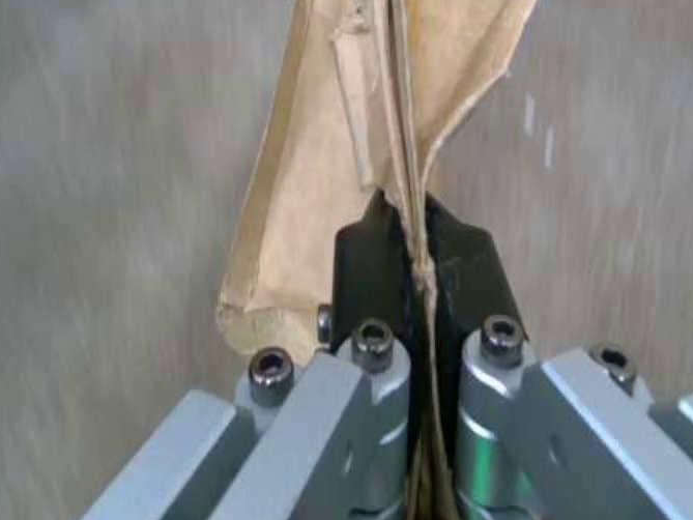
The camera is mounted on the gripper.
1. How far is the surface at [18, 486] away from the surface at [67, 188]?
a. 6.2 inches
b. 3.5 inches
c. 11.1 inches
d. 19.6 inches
a
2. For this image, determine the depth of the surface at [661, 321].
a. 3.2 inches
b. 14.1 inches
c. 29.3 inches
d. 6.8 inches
b
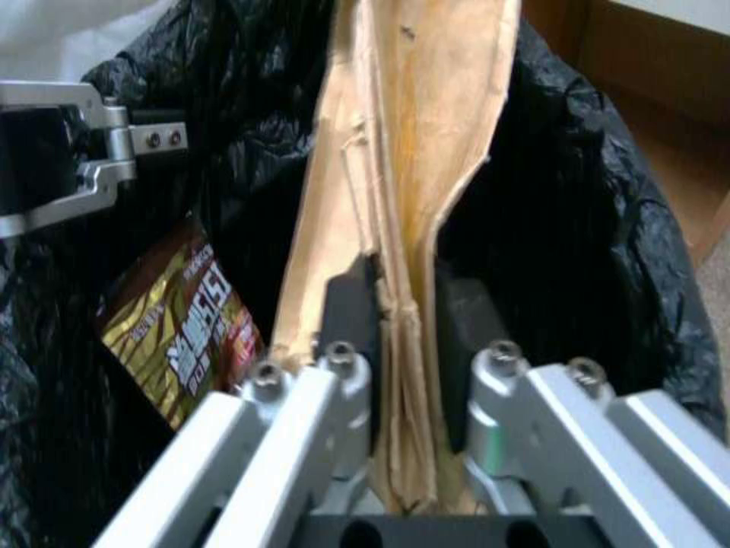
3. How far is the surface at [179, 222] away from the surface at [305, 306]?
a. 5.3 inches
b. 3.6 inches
a
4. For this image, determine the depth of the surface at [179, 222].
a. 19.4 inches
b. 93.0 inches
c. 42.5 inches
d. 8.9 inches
d
